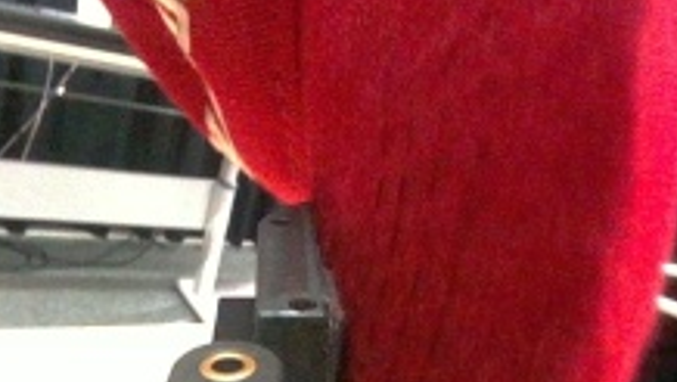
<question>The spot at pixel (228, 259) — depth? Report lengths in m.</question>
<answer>2.426 meters</answer>
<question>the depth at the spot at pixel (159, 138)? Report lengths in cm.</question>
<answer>203.0 centimeters</answer>
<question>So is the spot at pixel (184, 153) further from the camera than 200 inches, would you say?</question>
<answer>No</answer>
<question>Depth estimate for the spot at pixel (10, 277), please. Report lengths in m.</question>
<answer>1.798 meters</answer>
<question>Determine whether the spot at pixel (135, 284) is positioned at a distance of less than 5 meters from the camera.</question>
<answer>Yes</answer>
